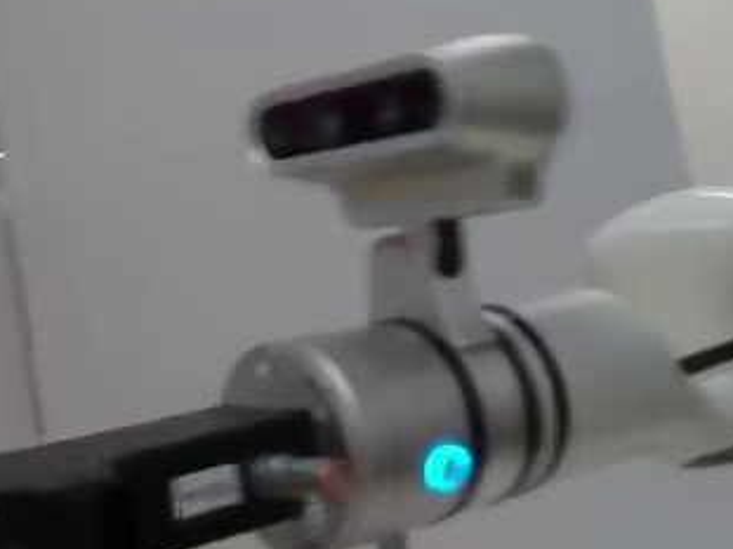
Q1. Compute the depth of point 24,276 in camera coordinates. (Unit: metres)
A1. 0.87 m

Q2. Given 0.37 m, is point 646,5 nearer the camera than that? (yes/no)
A2. no

Q3. Please determine how far apart point 536,295 and point 48,114 are. (Unit: metres)
A3. 0.31 m

Q4. How distant is point 41,135 from point 646,5? (Unit: metres)
A4. 0.36 m

Q5. Estimate the distance from the camera to point 41,135. (Unit: metres)
A5. 0.86 m

Q6. Give me the range from the camera to point 48,114. (Unit: metres)
A6. 0.86 m

Q7. What's the distance from my viewpoint to point 573,196? (Unit: metres)
A7. 0.78 m

